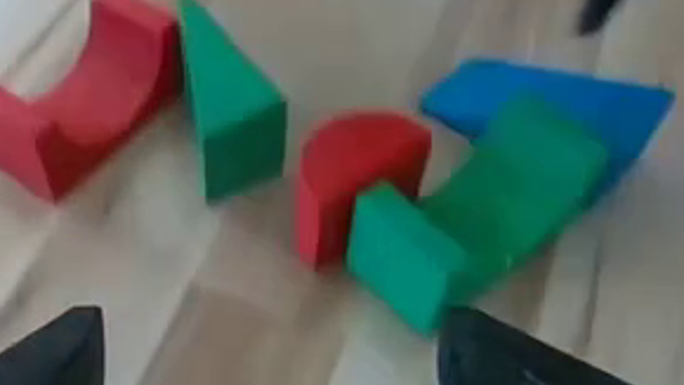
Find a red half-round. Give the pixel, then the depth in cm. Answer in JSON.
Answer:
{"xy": [354, 168], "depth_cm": 19.1}

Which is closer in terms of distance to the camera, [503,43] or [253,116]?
[253,116]

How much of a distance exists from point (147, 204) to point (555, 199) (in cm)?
11.0

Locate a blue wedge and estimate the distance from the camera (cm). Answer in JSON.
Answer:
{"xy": [612, 109], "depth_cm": 22.1}

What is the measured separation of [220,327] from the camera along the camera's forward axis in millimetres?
193

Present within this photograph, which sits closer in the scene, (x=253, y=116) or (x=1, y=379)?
(x=1, y=379)

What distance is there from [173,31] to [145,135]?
0.108 ft

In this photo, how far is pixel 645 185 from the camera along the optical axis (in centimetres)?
23.5

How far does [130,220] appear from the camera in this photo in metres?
0.211

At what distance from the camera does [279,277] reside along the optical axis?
0.204m

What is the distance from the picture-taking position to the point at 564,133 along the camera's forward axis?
8.21 inches

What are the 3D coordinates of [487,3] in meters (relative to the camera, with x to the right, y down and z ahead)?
(0.049, -0.066, 0.281)

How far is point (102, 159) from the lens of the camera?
21.9cm

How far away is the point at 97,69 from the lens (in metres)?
0.230

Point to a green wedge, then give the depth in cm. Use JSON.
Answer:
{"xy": [229, 98], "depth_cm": 20.3}

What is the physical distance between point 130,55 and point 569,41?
0.477ft

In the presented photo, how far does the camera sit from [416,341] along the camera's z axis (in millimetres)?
197

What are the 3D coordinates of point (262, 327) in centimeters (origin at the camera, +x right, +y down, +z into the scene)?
(-2.1, 3.4, 19.5)

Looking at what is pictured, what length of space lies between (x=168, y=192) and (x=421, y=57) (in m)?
0.097

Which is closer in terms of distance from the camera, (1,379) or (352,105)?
(1,379)
